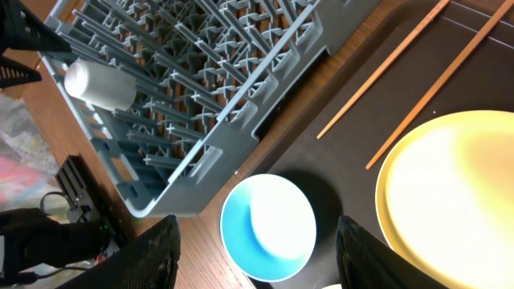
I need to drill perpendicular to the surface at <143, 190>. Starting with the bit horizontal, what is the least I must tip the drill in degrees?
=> 3
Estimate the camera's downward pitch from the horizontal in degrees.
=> 63
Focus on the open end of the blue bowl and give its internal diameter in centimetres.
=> 11
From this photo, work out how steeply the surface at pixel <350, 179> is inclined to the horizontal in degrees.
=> 0
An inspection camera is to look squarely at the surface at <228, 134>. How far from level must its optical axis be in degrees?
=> 4
